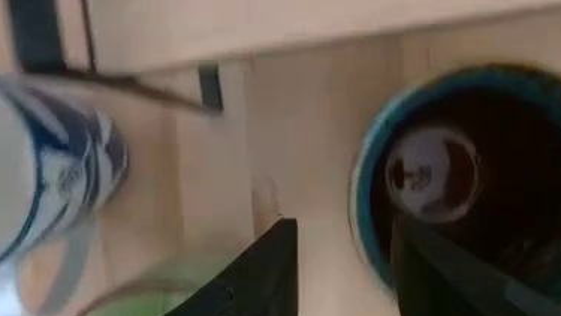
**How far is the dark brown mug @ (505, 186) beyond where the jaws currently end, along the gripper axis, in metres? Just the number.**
0.135

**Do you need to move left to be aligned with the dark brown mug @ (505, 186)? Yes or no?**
No

